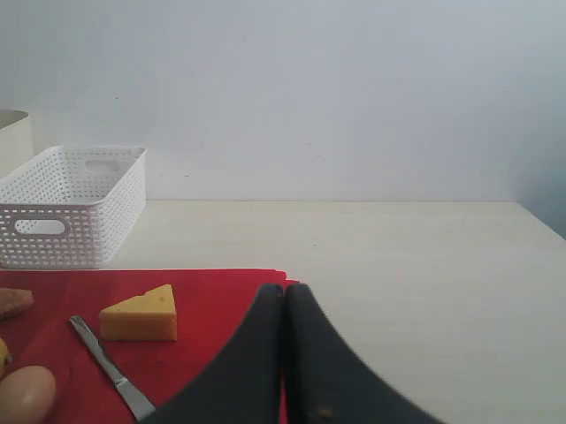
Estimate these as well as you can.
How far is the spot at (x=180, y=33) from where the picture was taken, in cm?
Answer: 60.0 centimetres
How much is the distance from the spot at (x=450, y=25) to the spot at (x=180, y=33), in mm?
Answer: 369 millimetres
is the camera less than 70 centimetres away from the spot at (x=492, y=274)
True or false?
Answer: true
